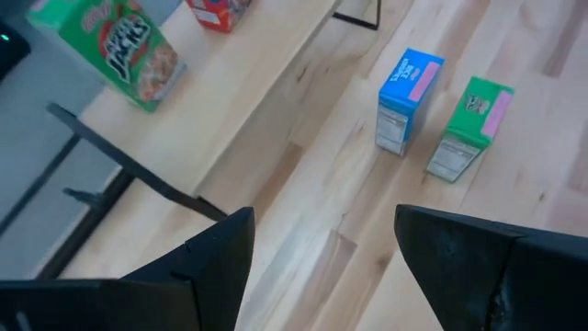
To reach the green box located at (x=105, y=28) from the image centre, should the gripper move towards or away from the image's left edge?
Towards

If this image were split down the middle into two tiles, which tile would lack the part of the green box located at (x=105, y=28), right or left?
Right

